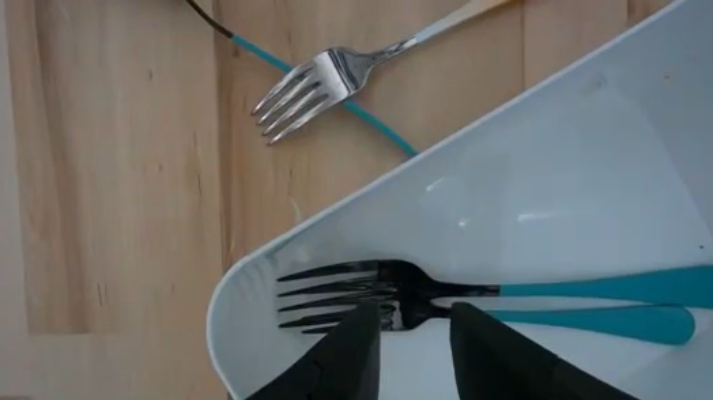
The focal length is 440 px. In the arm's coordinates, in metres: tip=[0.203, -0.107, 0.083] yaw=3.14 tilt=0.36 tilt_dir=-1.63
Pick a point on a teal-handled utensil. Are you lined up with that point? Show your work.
Teal-handled utensil: pixel (353, 106)
Where the gripper would land: (400, 294)
Error right in the image ≈ -0.021 m
Error up in the image ≈ 0.085 m
Image right, in the arm's axes = (cos(yaw), sin(yaw)) = (cos(3.14), sin(3.14)) = (-1.000, 0.002)
Image up, in the arm's axes = (-sin(yaw), cos(yaw)) = (-0.002, -1.000)
Move = error right × image right + error up × image up = -0.021 × (-1.000, 0.002) + 0.085 × (-0.002, -1.000) = (0.021, -0.085) m
Target = tip + move = (0.203, -0.107) + (0.021, -0.085) = (0.224, -0.192) m
Distance to move = √(0.021² + (-0.085)²) = 0.088 m
Lined up (within 0.02 m)? 0.088 ≥ 0.02, so no
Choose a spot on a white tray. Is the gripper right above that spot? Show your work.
White tray: pixel (596, 178)
Where the gripper would land: (400, 294)
Error right in the image ≈ 0.092 m
Error up in the image ≈ 0.053 m
Image right, in the arm's axes = (cos(yaw), sin(yaw)) = (cos(3.14), sin(3.14)) = (-1.000, 0.002)
Image up, in the arm's axes = (-sin(yaw), cos(yaw)) = (-0.002, -1.000)
Move = error right × image right + error up × image up = 0.092 × (-1.000, 0.002) + 0.053 × (-0.002, -1.000) = (-0.092, -0.053) m
Target = tip + move = (0.203, -0.107) + (-0.092, -0.053) = (0.111, -0.160) m
Distance to move = √((-0.092)² + (-0.053)²) = 0.106 m
Lined up (within 0.02 m)? 0.106 ≥ 0.02, so no
